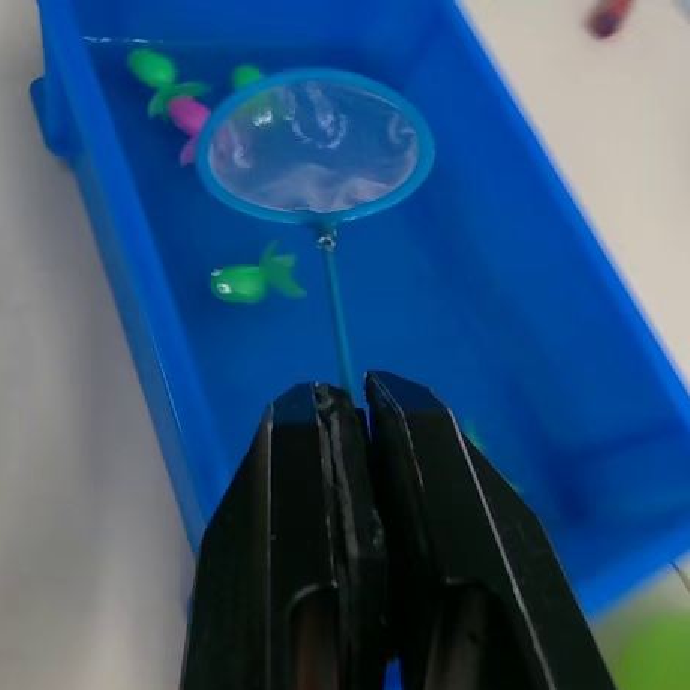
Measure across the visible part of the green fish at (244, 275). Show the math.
True span ≈ 3.5 cm
Edges: (212, 280), (293, 268)
Apparent span = sqrt((293 - 212)^2 + (280 - 268)^2) = 82 px
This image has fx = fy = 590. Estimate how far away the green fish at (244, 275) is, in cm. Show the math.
Depth = focal length * true span / apparent span = 590 * 3.5 / 82 = 25.2 cm
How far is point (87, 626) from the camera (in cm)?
20.0
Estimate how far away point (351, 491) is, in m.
0.065
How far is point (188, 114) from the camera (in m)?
0.259
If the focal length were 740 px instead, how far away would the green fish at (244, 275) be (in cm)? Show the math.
Depth = focal length * true span / apparent span = 740 * 3.5 / 82 = 31.6 cm
